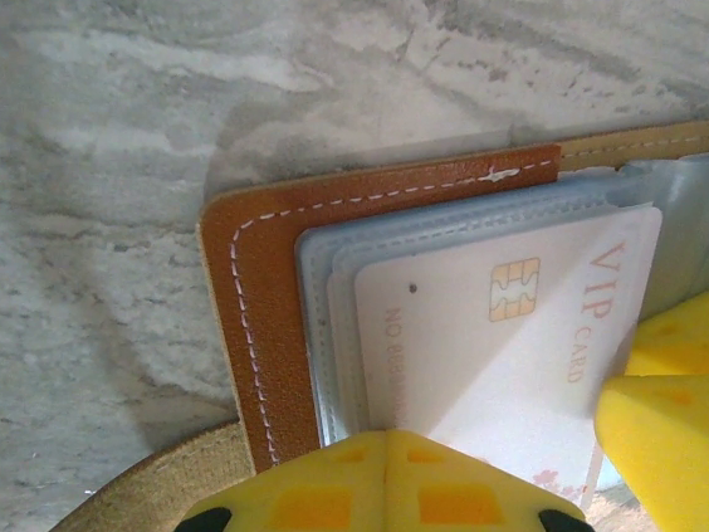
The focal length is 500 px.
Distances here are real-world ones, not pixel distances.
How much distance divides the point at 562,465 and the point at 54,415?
0.331 ft

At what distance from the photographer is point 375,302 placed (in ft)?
0.243

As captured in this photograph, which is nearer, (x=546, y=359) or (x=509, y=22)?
(x=509, y=22)

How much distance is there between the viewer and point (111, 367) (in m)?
0.075

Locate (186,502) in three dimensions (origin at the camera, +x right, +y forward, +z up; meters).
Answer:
(-0.029, 0.087, -0.042)

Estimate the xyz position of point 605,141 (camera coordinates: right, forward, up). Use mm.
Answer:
(43, 83, 21)

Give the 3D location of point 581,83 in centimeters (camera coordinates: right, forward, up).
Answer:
(3.7, 7.9, 3.0)

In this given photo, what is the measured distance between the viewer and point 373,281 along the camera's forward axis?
7.2 cm

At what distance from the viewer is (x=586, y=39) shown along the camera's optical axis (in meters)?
0.076

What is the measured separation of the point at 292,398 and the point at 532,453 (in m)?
0.056

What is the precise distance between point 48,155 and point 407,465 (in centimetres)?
6.3

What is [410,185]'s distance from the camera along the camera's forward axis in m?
0.072

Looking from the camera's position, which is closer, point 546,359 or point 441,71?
point 441,71

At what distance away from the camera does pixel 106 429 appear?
0.261 ft

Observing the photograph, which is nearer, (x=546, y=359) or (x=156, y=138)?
(x=156, y=138)

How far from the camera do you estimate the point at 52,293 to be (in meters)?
0.067

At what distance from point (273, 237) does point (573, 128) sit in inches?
2.15

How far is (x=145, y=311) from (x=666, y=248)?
0.098 meters

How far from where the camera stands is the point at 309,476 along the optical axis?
2.82 inches

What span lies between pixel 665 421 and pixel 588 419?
23 mm

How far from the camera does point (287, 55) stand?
0.063m
